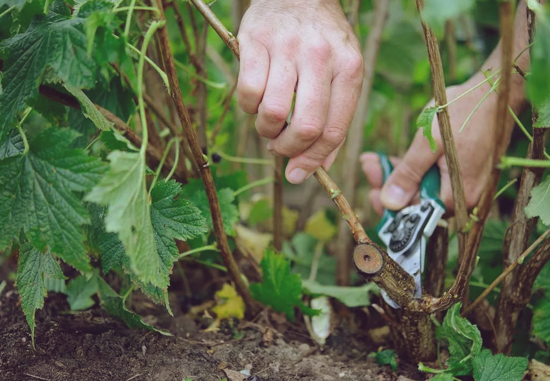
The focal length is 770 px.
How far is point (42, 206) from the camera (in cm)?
47.9
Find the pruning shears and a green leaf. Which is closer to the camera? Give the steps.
Pruning shears: pixel (411, 226), depth: about 61.3 cm
Green leaf: pixel (130, 213), depth: about 45.4 cm
Compare the depths: 45.4 < 61.3
Closer to the camera: green leaf
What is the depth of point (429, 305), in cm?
56.0
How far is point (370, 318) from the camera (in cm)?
70.2
